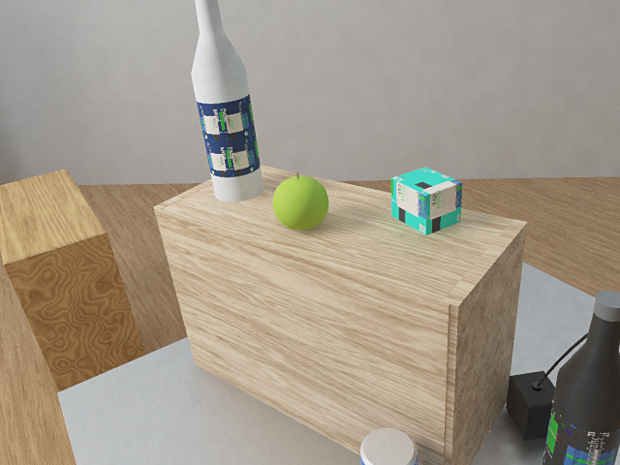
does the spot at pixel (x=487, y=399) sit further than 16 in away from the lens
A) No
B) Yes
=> B
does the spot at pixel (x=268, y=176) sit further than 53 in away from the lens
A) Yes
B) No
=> B
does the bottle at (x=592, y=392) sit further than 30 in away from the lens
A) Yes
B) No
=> B
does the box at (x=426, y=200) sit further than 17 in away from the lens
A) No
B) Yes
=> B
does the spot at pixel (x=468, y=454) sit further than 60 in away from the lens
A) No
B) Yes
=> A
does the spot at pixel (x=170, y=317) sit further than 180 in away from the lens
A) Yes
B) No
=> B
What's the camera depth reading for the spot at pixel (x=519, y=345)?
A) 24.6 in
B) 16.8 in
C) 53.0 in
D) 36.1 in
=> D
